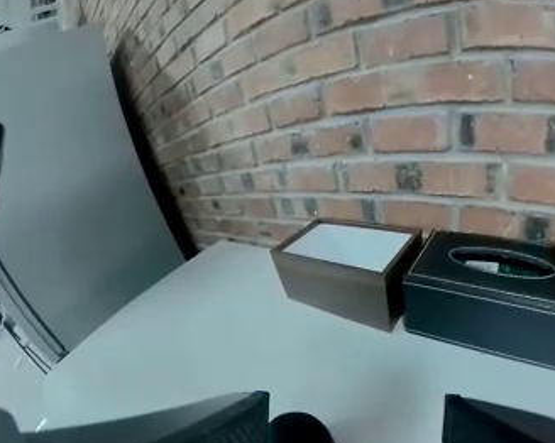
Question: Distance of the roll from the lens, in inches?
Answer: Not found

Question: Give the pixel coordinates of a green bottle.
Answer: Green bottle not found

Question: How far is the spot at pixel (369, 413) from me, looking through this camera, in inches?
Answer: 7.9

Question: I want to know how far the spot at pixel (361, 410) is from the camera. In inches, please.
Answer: 8.2

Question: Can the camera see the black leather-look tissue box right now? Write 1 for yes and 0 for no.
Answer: 1

